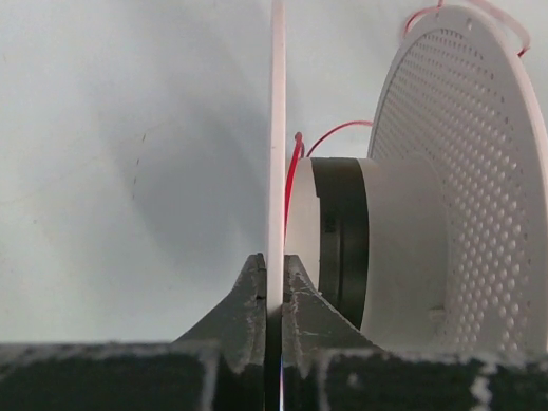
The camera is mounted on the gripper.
which one is more distant pixel (x=429, y=156) or pixel (x=118, y=5) -> Farther: pixel (x=118, y=5)
Does pixel (x=454, y=320) appear closer to the camera than pixel (x=200, y=81) in this picture? (Y/N) -> Y
Ranking pixel (x=422, y=36) and pixel (x=129, y=221) by distance from the camera, which comes out farther? -> I think pixel (x=129, y=221).
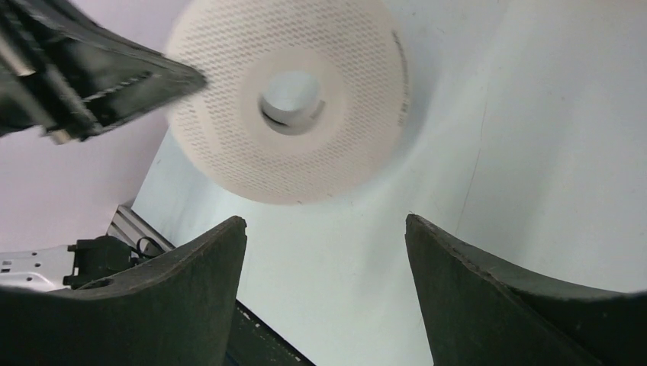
which one is more distant pixel (x=271, y=139) or pixel (x=47, y=145) -> Farther: pixel (x=47, y=145)
Does pixel (x=359, y=101) appear closer to the camera than pixel (x=46, y=189) in this picture? (Y/N) -> Y
Ranking pixel (x=98, y=215) and pixel (x=12, y=151) by distance from the camera, which comes out farther? -> I think pixel (x=98, y=215).
